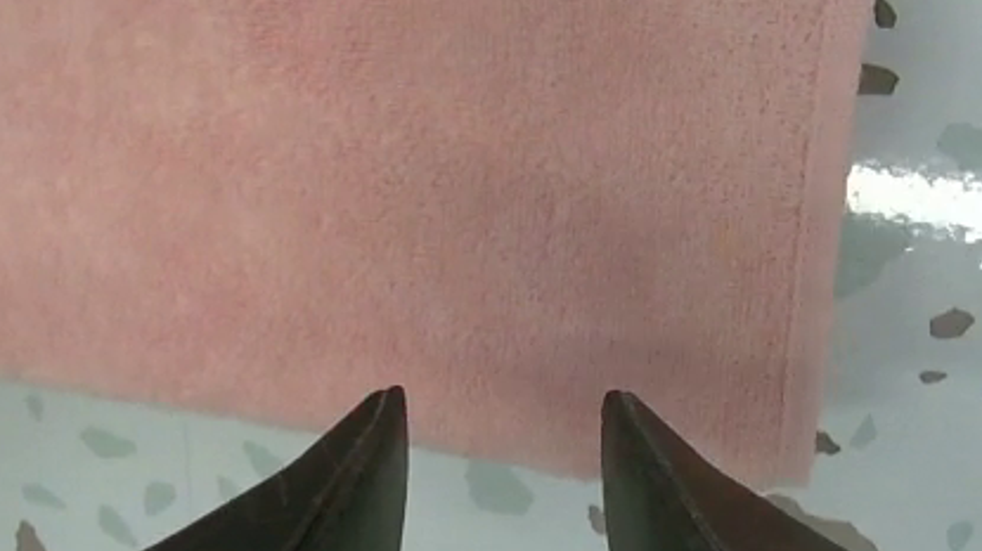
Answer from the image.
> What side-to-side motion aligns the claw with the pink towel at 263,69 in centimetres? A rough figure will do.
Left 5 centimetres.
> Approach-axis distance from fingertips to the pink towel at 263,69, please. [centimetres] A rough figure will do.
8 centimetres.
